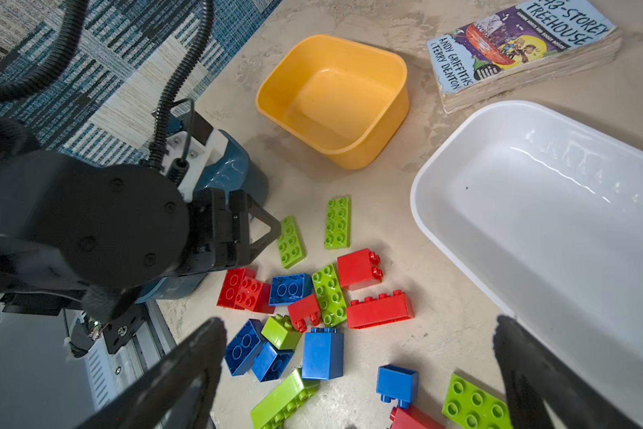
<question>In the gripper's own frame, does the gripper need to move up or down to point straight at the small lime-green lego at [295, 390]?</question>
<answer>Shift down.</answer>
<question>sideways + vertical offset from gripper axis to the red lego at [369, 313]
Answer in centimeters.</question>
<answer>To center the red lego at [369, 313] on the tool axis, the gripper moves 0.7 centimeters to the right and 15.6 centimeters down.</answer>
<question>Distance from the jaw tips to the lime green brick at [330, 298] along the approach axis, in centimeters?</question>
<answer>17.5 centimeters in the pointing direction.</answer>
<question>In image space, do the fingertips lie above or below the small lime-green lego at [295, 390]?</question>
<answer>The fingertips appear above the small lime-green lego at [295, 390] in the camera image.</answer>
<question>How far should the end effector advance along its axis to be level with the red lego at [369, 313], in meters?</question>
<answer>About 0.138 meters, forward only.</answer>
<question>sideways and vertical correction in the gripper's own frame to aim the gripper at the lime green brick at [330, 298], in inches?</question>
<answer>It's 1.5 inches to the left and 7.0 inches down.</answer>
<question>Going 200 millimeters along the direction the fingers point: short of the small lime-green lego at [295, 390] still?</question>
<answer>Nope.</answer>
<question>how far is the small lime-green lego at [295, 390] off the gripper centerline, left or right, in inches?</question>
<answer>I'd say 2.7 inches to the left.</answer>
